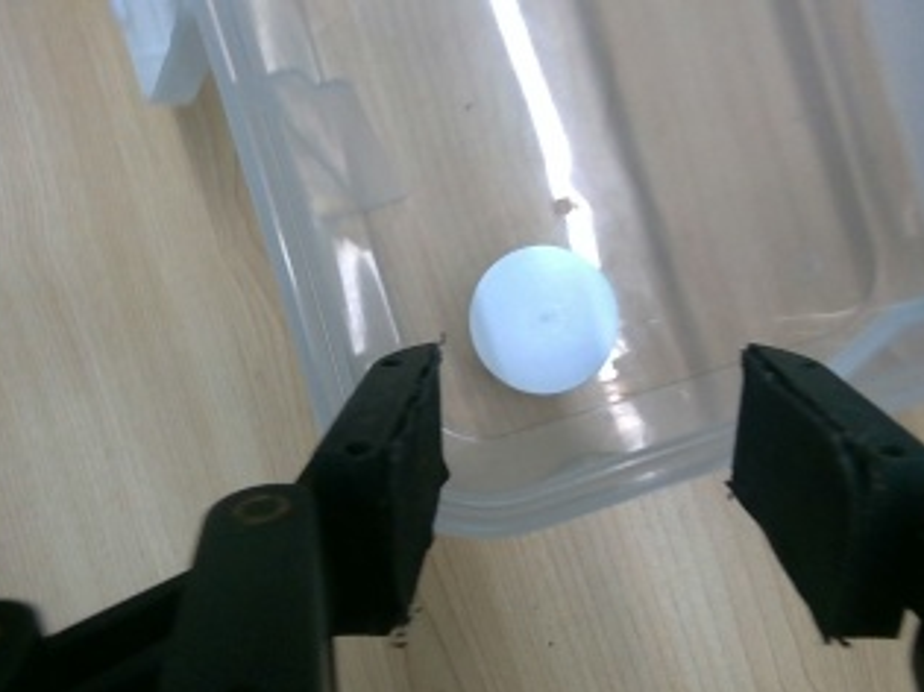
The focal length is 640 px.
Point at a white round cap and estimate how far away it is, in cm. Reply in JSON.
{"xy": [544, 318], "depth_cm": 16.9}
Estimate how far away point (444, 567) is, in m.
0.222
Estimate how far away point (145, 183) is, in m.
0.218
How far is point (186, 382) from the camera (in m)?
0.218
